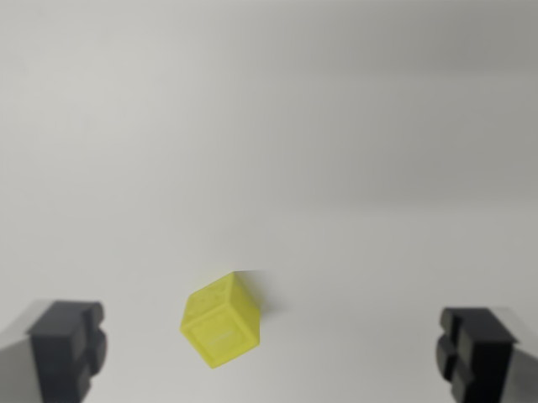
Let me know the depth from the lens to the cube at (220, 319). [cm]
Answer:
approximately 38.7 cm
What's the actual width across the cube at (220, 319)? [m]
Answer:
approximately 0.073 m
